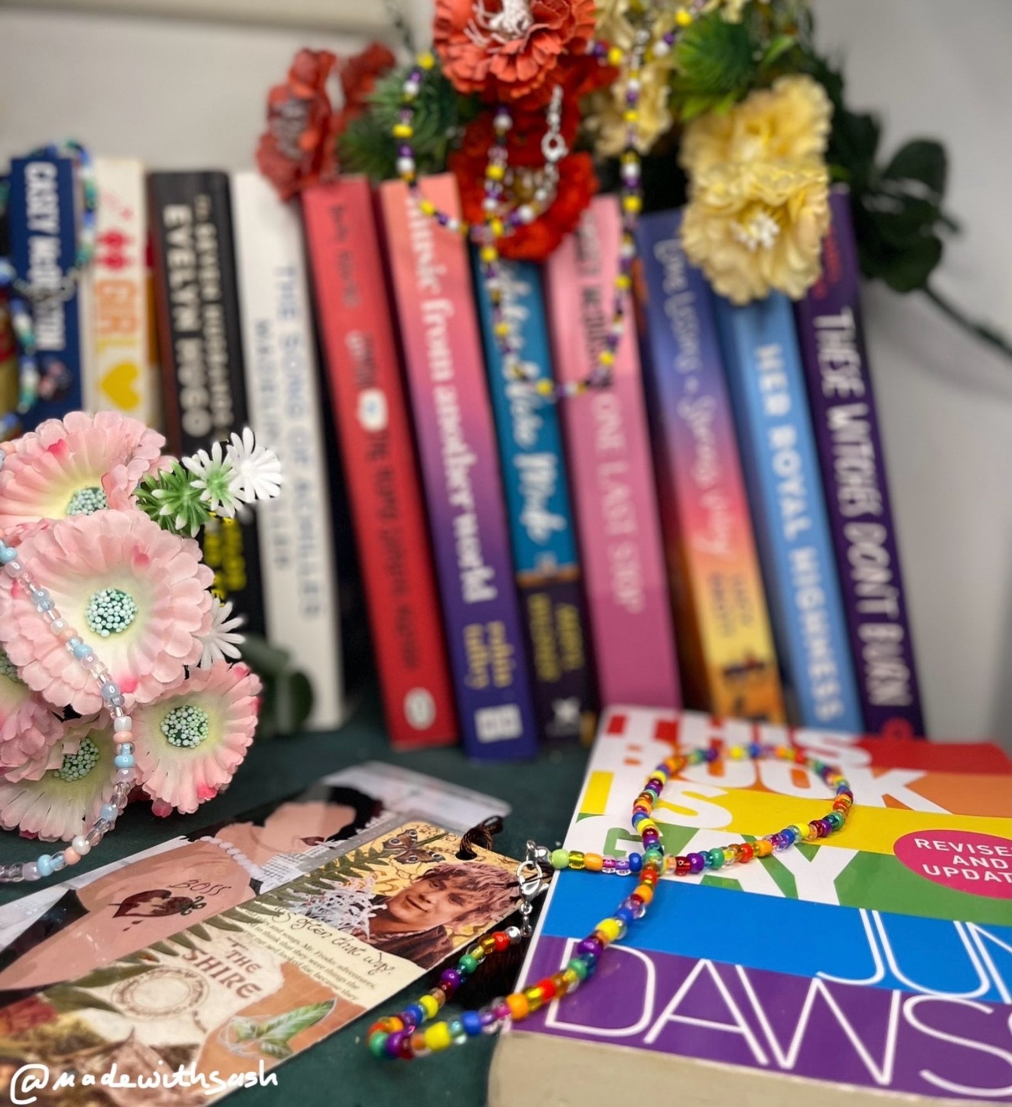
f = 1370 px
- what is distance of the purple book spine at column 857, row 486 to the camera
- Around 48.5 cm.
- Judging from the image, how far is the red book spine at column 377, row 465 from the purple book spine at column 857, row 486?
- Around 17.0 cm.
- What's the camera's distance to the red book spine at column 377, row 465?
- Around 48.7 cm.
